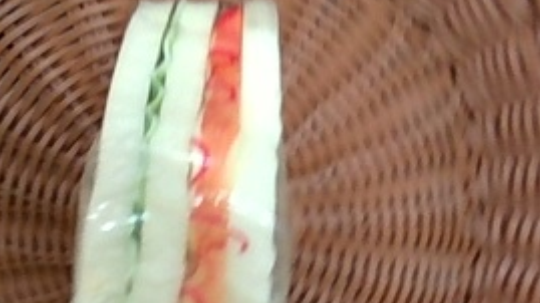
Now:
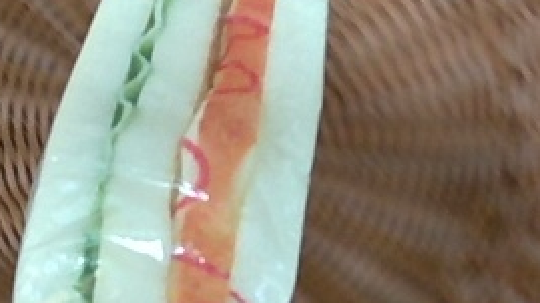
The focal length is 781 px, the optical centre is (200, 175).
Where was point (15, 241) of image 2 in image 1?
out of view
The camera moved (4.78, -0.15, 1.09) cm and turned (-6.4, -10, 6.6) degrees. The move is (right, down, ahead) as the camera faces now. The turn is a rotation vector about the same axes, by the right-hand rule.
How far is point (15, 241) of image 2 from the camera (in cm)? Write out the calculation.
Match in image 1: out of view, so can't triangulate
Depth by eye ~ 28.7 cm
